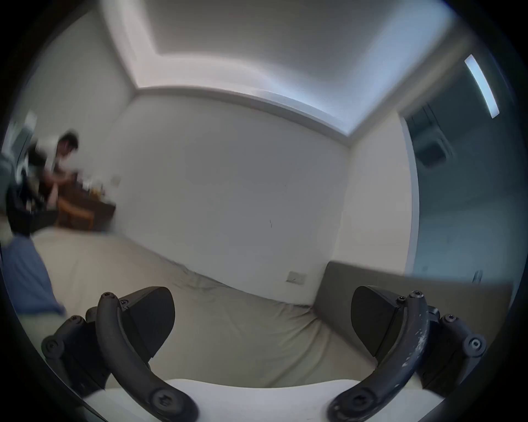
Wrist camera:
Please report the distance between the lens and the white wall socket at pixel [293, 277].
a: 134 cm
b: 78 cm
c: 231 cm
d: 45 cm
a
